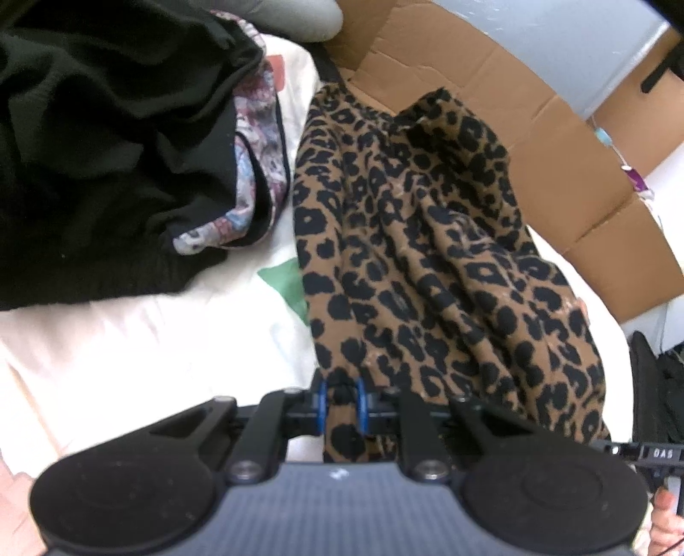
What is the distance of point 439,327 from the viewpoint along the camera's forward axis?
210mm

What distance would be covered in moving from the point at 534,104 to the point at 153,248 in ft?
1.788

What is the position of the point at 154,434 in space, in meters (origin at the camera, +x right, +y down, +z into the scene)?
(-0.050, 0.035, 0.069)

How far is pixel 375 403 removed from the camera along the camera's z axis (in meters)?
0.102

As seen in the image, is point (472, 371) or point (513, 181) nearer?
point (472, 371)

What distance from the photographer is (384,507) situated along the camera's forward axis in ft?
0.163

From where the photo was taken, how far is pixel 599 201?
1.369ft

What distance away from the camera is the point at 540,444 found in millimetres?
61

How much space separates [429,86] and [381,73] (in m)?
0.082

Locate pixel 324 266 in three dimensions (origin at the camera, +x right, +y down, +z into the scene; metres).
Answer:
(-0.009, -0.020, 0.171)

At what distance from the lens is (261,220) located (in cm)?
20.2

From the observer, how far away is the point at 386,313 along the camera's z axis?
20.0 cm

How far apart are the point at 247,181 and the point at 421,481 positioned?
0.192 m

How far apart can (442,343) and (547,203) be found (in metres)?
0.470

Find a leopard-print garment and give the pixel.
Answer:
(427,256)

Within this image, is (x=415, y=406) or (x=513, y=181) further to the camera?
(x=513, y=181)

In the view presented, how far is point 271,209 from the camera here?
0.206 m

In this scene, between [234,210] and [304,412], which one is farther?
[234,210]

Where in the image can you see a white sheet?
[128, 342]
